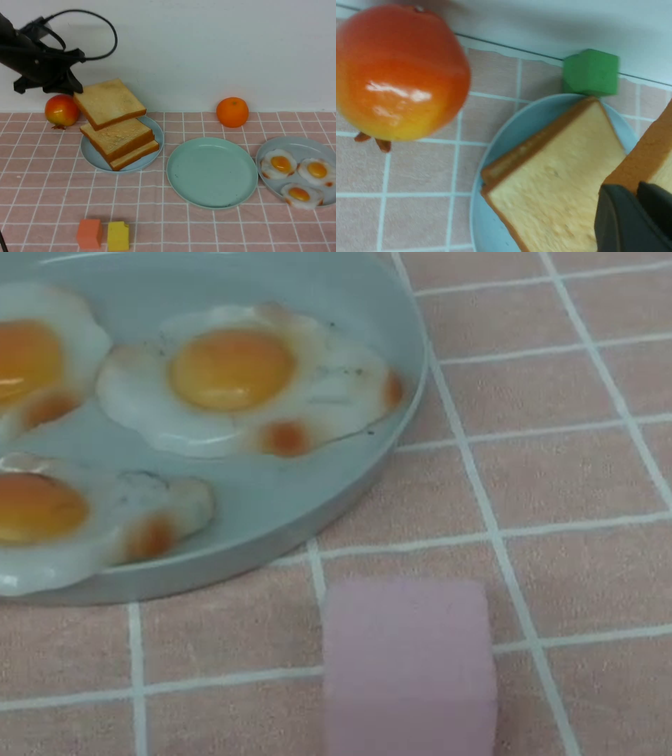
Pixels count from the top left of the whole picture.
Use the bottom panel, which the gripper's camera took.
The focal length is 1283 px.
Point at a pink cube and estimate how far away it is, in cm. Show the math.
Position in the image: (409, 688)
Endpoints: (323, 691), (496, 688)
Size in pixels = sqrt((496 - 323)^2 + (691 - 688)^2) = 173 px
Actual size: about 3.3 cm
Distance = focal length * actual size / size in pixels = 1283 * 3.3 / 173 = 24.5 cm
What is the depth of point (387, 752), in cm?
26.0
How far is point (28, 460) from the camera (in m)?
0.345
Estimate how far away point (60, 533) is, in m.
0.308
